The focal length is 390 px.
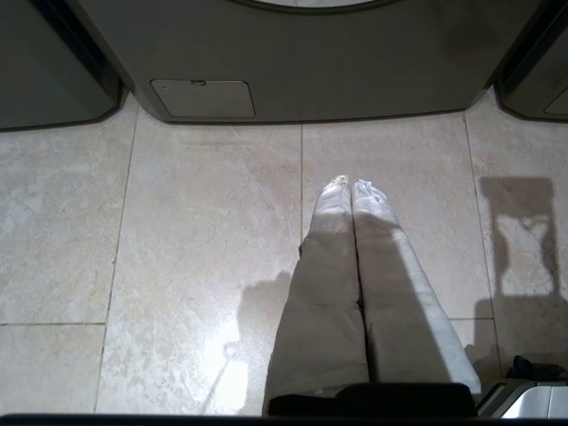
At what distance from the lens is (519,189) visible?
70.9 centimetres

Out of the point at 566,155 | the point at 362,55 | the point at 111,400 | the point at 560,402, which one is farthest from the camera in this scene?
the point at 566,155

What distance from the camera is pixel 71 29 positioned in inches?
24.82

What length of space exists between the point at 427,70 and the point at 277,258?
16.08 inches

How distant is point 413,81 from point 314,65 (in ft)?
0.581

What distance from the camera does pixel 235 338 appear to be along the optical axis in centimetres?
66.7

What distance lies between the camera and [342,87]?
65.9 cm

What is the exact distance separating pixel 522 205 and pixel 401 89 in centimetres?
31.9

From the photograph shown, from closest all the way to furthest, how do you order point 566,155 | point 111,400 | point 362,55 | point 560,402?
point 560,402, point 362,55, point 111,400, point 566,155

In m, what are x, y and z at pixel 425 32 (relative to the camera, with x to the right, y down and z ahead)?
(0.202, -0.258, 0.543)

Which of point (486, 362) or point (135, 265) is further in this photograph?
point (135, 265)

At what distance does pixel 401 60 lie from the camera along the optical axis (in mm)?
597

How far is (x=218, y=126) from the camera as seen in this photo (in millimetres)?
787

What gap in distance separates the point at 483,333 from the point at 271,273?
0.380 meters

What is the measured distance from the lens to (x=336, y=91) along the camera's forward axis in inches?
26.36

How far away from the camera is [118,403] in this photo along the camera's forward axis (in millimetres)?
652

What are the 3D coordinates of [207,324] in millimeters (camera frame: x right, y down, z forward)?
(-130, 191, 677)

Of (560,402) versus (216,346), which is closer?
(560,402)

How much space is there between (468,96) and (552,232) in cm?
29.7

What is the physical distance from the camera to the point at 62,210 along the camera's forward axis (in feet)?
2.477

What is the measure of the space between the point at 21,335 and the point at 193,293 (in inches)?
11.86

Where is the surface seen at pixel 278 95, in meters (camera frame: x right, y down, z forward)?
(-0.009, -0.204, 0.679)
